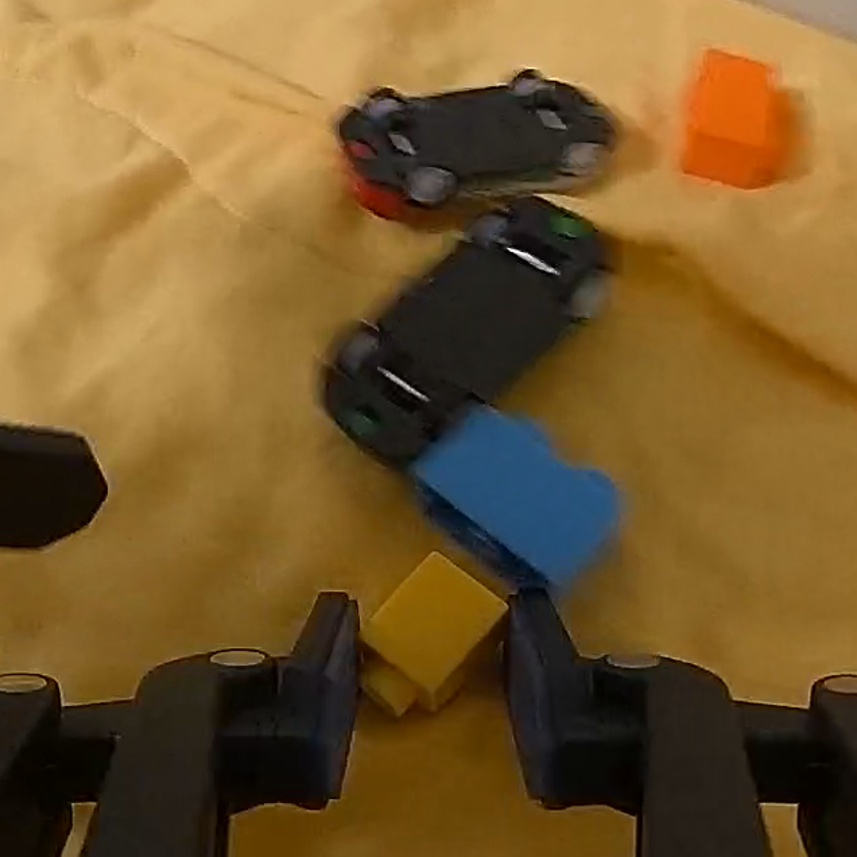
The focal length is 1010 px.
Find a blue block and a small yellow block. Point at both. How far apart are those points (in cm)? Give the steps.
Blue block: at (523, 501), depth: about 16.2 cm
Small yellow block: at (435, 623), depth: about 14.4 cm
Difference in the image plane: about 2.1 cm
Depth difference = 16.2 - 14.4 = 1.8 cm
Straight-line distance = sqrt(difference in the image plane^2 + depth difference^2) = sqrt(2.1^2 + 1.8^2) = 2.8 cm
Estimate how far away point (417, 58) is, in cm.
24.7
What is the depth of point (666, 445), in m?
0.180
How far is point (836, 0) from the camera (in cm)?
24.2
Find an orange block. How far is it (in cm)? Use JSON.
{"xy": [737, 136], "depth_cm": 21.4}
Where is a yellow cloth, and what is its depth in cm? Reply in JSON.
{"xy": [119, 16], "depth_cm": 26.1}
